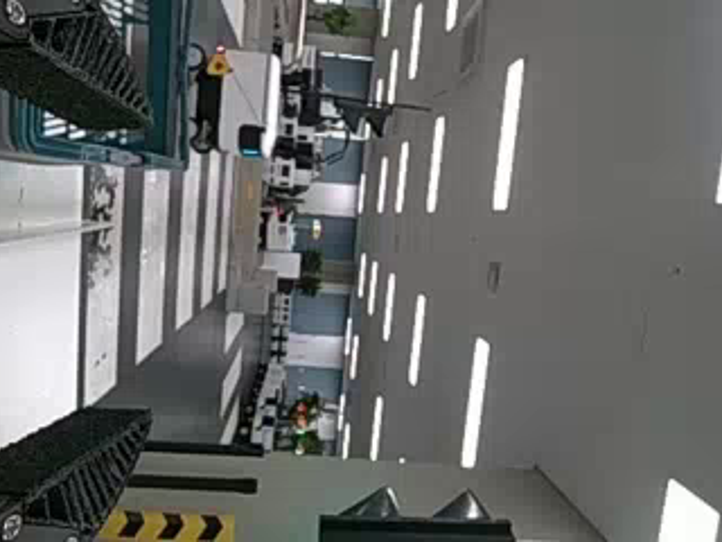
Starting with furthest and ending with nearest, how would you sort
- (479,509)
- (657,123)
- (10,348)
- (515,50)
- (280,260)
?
(280,260), (515,50), (657,123), (479,509), (10,348)

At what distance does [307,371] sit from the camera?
527.24 inches

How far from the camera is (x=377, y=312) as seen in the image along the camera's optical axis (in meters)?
9.955

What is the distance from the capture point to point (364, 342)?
10.888 meters

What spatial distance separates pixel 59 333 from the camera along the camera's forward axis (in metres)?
0.592

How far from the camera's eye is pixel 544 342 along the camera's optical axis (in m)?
3.369

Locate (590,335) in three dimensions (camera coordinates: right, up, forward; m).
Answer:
(1.306, -0.369, 2.872)

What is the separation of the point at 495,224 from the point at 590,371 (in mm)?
1884

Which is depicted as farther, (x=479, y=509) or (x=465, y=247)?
(x=465, y=247)

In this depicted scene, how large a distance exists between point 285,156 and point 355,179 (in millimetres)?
4227

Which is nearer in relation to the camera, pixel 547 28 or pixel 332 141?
pixel 547 28

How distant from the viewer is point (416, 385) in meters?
6.718

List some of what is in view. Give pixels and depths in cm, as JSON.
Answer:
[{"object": "crate", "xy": [174, 91], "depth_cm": 48.8}]

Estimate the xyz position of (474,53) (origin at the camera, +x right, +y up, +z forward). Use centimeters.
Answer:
(119.7, 230.9, 521.9)

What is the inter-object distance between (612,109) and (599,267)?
0.900 meters

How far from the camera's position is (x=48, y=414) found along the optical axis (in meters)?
0.579

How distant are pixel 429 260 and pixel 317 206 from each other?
7220 millimetres

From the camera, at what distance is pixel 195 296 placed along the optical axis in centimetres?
464.7
